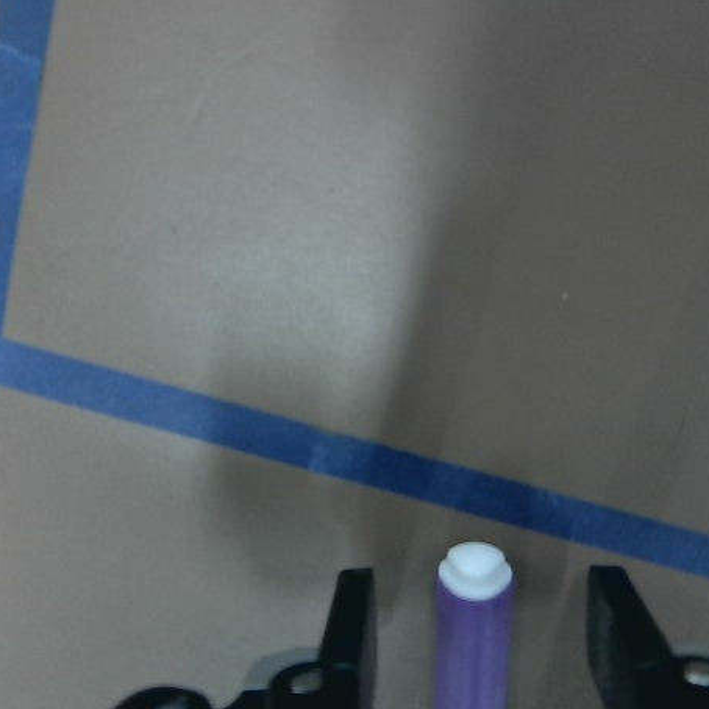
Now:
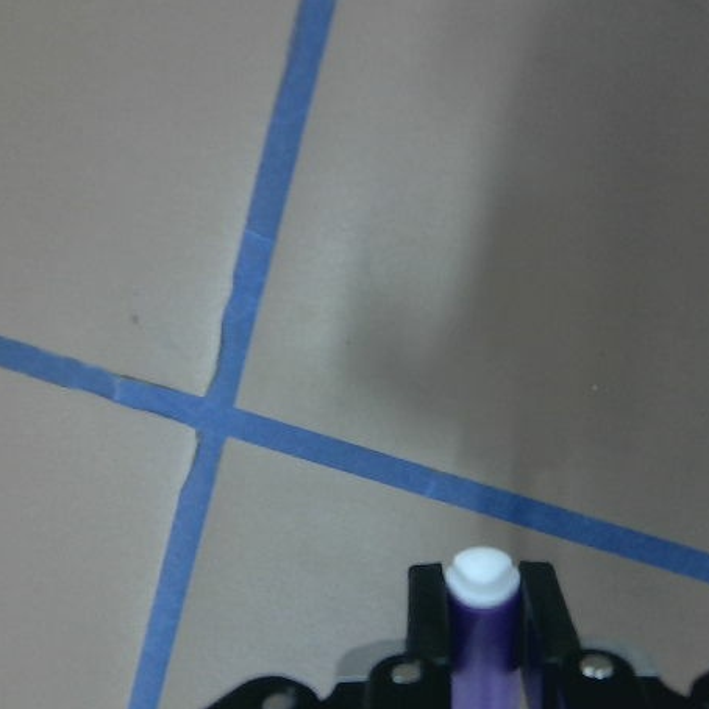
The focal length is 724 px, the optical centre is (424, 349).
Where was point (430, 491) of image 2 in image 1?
[315, 461]
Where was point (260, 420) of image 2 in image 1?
[44, 359]
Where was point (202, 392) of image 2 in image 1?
out of view
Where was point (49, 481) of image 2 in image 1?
out of view
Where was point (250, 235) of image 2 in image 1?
[2, 52]
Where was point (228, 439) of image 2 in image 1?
out of view
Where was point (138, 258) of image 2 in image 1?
out of view
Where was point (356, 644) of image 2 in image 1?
[217, 684]
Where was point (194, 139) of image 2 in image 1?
out of view
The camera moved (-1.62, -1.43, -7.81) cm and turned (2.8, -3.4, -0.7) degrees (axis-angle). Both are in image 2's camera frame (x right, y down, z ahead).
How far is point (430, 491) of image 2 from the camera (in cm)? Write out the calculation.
Same point in image 1: (315, 461)
Lens distortion: small
With the camera's turn undone = (315, 461) rotated by (-2.8, 3.4, 0.7) degrees = (356, 496)
Disparity in x = 356 - 430 = -74 px
Pixels from centre = 356 - 424 = -68 px
Depth = (focal length * move right - pixels from centre * move ahead) / disparity = (724 * (-1.62) - (-68) * (-7.81)) / (-74) = (-1172.88 - 531.08) / (-74) = -1703.96 / (-74) = 23.0 cm
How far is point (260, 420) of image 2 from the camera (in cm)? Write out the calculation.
Same point in image 1: (44, 359)
Lens distortion: small
With the camera's turn undone = (44, 359) rotated by (-2.8, 3.4, 0.7) degrees = (96, 389)
Disparity in x = 96 - 260 = -164 px
Pixels from centre = 96 - 424 = -328 px
Depth = (focal length * move right - pixels from centre * move ahead) / disparity = (724 * (-1.62) - (-328) * (-7.81)) / (-164) = (-1172.88 - 2561.68) / (-164) = -3734.56 / (-164) = 22.8 cm
